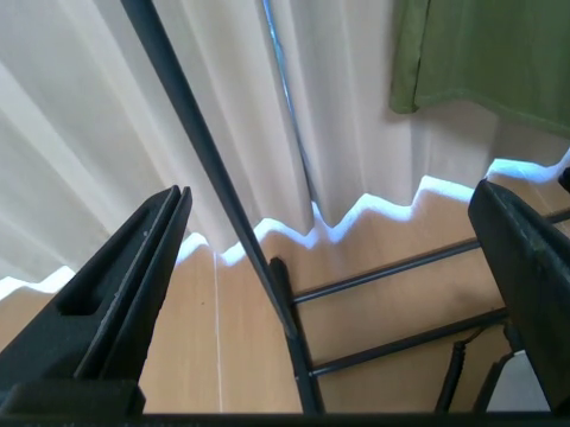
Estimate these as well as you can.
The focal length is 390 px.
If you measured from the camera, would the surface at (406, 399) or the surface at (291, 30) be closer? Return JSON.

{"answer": "surface at (291, 30)"}

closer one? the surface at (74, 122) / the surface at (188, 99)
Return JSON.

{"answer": "surface at (188, 99)"}

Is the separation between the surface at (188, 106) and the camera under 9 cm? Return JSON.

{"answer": false}

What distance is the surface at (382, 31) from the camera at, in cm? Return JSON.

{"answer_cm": 54}

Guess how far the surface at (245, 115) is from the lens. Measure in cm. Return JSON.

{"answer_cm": 63}

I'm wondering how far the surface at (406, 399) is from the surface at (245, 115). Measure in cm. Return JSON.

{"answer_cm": 59}

